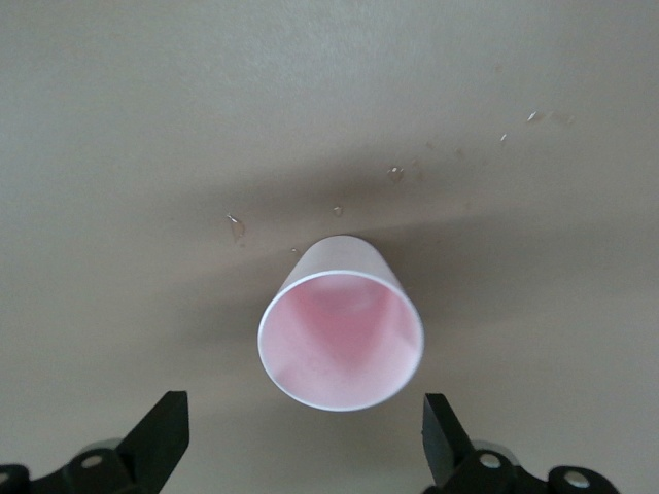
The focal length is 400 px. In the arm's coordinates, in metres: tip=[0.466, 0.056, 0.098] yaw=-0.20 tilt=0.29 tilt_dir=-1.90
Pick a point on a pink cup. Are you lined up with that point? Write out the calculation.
Pink cup: pixel (333, 298)
Going straight down, the gripper lands at: (322, 288)
Gap right in the image ≈ 0.007 m
Gap up in the image ≈ -0.008 m
Image right, in the arm's axes = (cos(yaw), sin(yaw)) = (cos(-0.20), sin(-0.20)) = (0.980, -0.199)
Image up, in the arm's axes = (-sin(yaw), cos(yaw)) = (0.199, 0.980)
Move = gap right × image right + gap up × image up = 0.007 × (0.980, -0.199) + (-0.008) × (0.199, 0.980) = (0.005, -0.009) m
Goal = tip + move = (0.466, 0.056) + (0.005, -0.009) = (0.471, 0.047) m
Length of the move = √(0.005² + (-0.009)²) = 0.010 m
Lined up (within 0.02 m)? 0.010 < 0.02, so yes
